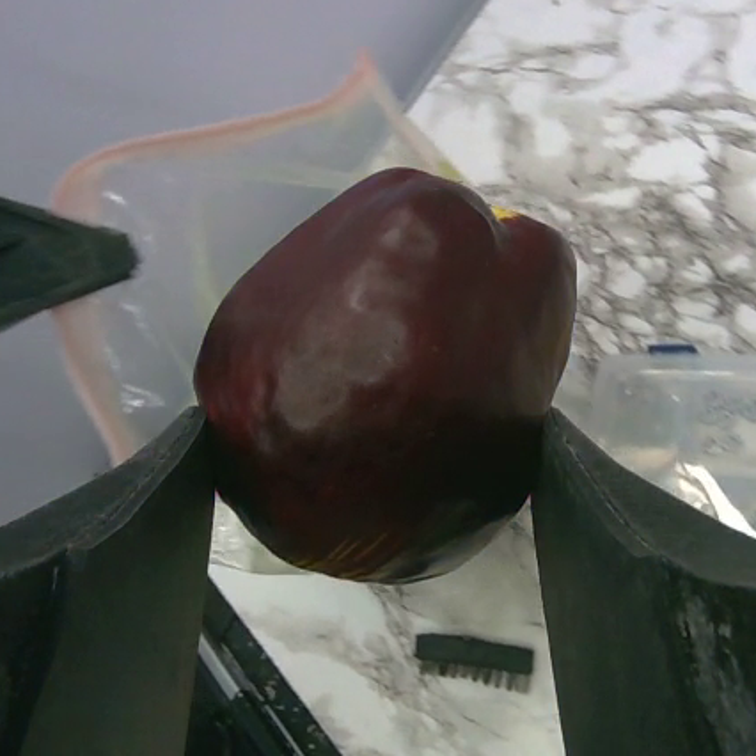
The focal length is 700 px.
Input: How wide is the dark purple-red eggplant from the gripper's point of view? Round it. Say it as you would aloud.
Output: Seven centimetres.
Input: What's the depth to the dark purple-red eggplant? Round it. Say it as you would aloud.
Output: Eleven centimetres.
